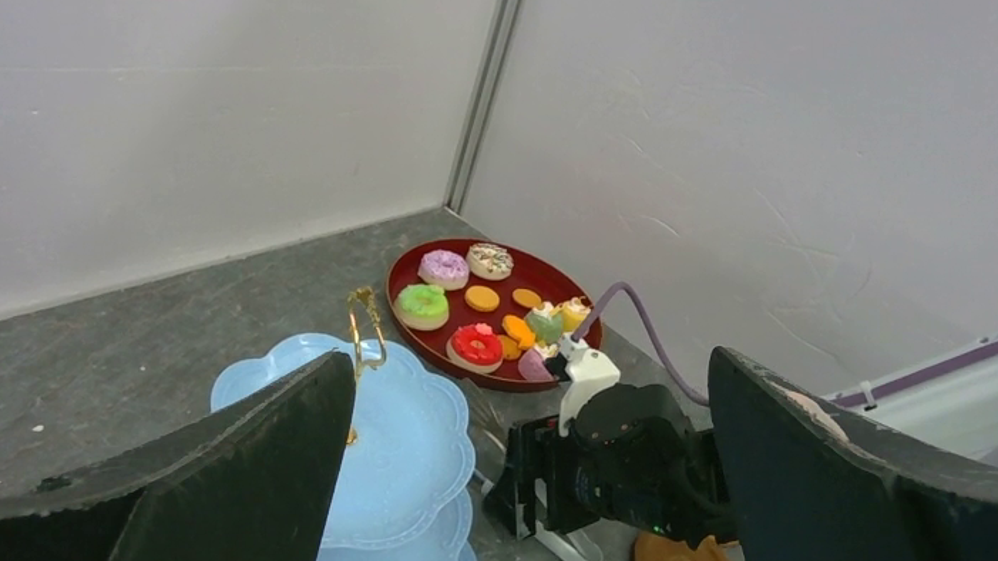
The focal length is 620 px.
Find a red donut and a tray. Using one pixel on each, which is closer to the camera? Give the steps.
Red donut: at (474, 346), depth ≈ 74.2 cm
Tray: at (533, 275), depth ≈ 94.0 cm
Depths: 74.2 < 94.0
Closer to the camera: red donut
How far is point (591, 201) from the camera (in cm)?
92.6
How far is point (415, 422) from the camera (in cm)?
39.4
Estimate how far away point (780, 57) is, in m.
0.714
